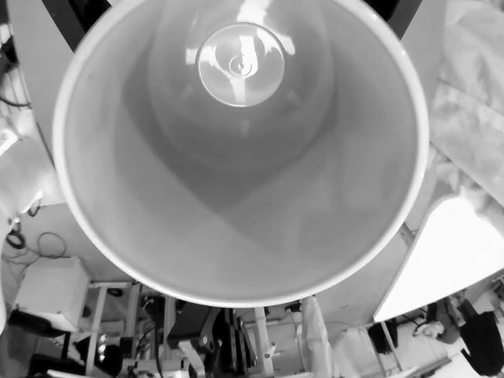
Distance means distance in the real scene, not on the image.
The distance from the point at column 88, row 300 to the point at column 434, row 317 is 356 centimetres.
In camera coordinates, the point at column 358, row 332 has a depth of 316 centimetres.
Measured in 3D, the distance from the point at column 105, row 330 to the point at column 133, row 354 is 114 centimetres.
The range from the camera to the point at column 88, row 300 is 206 centimetres.
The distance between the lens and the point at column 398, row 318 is 321 centimetres.
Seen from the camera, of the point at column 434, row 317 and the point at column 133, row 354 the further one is the point at column 434, row 317.
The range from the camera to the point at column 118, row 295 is 205 centimetres.
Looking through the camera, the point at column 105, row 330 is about 227 centimetres away.
